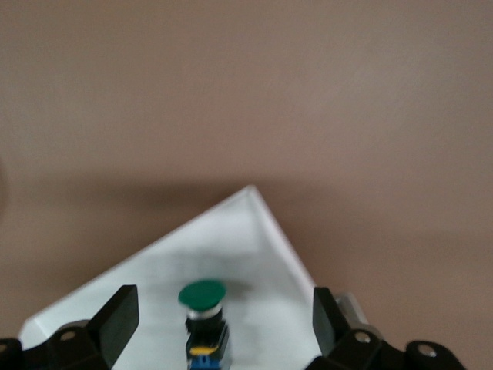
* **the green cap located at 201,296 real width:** 4 centimetres.
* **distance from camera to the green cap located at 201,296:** 24 centimetres.
